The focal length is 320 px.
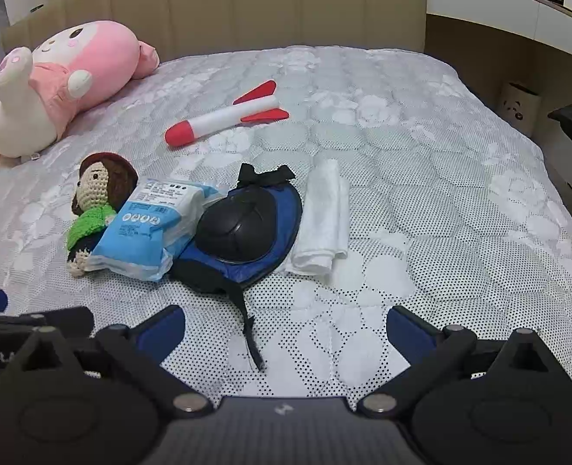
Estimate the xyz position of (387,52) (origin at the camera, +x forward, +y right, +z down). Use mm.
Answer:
(702, 258, -457)

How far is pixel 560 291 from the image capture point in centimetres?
21.4

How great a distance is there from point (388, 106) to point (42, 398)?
52.4 centimetres

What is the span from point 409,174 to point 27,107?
1.985 feet

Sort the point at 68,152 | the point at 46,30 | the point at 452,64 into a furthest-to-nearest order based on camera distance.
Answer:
the point at 452,64 > the point at 46,30 > the point at 68,152

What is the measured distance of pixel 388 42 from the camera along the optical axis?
2.419ft

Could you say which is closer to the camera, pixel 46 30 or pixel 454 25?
pixel 46 30

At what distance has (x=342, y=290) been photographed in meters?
0.24

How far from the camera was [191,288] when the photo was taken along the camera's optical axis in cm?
25.1

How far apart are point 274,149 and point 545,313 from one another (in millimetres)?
345

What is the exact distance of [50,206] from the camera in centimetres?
34.6

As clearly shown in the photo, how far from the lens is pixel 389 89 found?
1.690ft

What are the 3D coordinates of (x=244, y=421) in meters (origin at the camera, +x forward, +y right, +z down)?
(0.051, -0.007, 0.034)

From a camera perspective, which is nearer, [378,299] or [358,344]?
[358,344]

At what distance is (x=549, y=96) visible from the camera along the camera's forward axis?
108.2cm

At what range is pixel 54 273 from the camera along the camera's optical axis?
269 millimetres

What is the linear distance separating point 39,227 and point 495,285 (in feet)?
1.64

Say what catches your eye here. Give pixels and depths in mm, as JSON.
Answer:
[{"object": "blue tissue pack", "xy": [150, 232], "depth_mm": 243}, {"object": "desk", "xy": [518, 11], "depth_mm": 652}, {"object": "rolled white cloth", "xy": [323, 219], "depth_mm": 258}, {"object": "beige headboard", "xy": [215, 2], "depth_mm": 694}, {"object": "crochet doll", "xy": [99, 206], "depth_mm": 283}]
